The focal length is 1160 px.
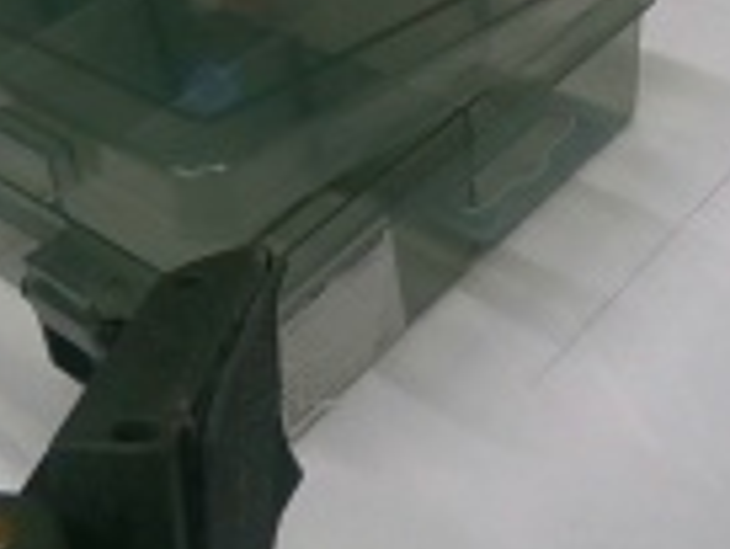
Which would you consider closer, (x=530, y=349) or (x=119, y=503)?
(x=119, y=503)

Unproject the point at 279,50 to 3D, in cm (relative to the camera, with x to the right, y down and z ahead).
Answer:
(-1.7, -4.6, 24.2)

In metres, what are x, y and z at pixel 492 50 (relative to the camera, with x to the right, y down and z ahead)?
(0.024, -0.041, 0.215)

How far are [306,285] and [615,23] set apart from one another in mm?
93

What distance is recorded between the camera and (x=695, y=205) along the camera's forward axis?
0.25 meters

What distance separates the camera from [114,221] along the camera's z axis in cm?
19.7

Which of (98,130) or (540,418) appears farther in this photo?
(540,418)

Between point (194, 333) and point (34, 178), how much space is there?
127mm

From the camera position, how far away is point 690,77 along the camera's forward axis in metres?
0.28

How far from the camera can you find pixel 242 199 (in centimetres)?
18.5

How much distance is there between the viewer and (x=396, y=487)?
0.676 ft

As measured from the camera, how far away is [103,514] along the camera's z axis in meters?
0.07

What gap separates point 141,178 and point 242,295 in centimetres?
9.1

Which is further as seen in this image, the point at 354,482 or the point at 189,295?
the point at 354,482

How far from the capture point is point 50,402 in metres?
0.23

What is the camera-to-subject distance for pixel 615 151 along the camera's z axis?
26.7 cm

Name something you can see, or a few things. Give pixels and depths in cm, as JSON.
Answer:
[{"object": "box", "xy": [189, 34], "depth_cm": 26.8}]

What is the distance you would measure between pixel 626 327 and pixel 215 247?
0.281 feet
